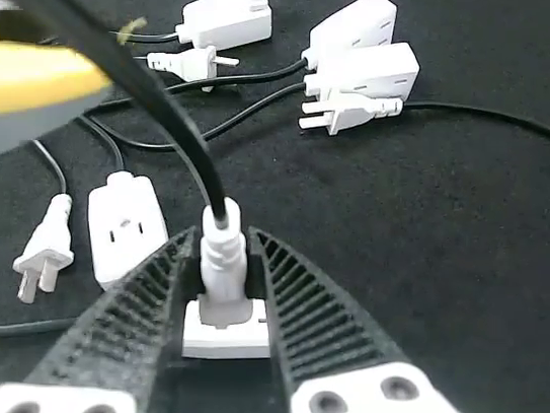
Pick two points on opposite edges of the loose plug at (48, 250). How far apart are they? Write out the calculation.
Physical size ≈ 2.2 cm
Opposite edges: (29, 238), (70, 264)
Size in the image = √((70 − 29)² + (264 − 238)²) = 49 px
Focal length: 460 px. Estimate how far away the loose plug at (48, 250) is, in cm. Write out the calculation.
Distance = focal length × physical size / size in the image = 460 × 2.2 / 49 = 20.7 cm
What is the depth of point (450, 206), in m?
0.217
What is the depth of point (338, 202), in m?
0.221
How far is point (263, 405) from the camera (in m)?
0.173
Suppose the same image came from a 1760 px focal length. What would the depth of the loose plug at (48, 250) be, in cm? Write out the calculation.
Distance = focal length × physical size / size in the image = 1760 × 2.2 / 49 = 79.0 cm
